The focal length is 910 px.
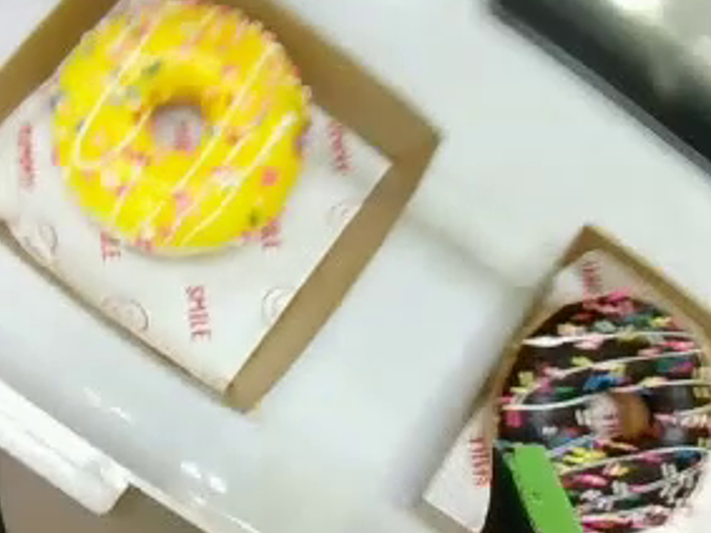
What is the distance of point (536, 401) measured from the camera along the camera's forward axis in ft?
1.051

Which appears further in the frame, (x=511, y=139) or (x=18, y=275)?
(x=511, y=139)

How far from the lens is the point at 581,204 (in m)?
0.377

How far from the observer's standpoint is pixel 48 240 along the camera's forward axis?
1.032ft

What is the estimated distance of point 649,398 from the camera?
32.7cm

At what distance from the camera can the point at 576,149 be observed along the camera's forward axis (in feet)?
1.252

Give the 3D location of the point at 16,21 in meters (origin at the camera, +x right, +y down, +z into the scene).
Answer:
(-0.136, -0.097, 0.336)

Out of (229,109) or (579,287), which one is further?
(579,287)

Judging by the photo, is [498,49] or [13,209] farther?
[498,49]

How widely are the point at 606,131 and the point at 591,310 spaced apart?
9.5 centimetres

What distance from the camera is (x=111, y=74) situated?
30.5cm

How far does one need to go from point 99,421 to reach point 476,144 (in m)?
0.186

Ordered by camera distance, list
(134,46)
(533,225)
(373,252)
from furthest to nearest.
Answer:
1. (533,225)
2. (373,252)
3. (134,46)

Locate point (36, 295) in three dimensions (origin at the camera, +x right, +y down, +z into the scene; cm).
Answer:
(-11.7, 1.2, 32.0)

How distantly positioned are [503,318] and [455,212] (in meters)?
0.047

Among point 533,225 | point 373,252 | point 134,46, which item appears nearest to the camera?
point 134,46

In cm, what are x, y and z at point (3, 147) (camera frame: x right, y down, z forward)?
(-13.0, -4.3, 31.6)

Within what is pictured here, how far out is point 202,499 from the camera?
316 mm

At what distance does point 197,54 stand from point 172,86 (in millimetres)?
15

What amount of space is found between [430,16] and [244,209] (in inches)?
5.13

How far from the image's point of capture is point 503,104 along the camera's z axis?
37.8 cm

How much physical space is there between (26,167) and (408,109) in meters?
0.144

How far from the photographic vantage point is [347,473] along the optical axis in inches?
13.25
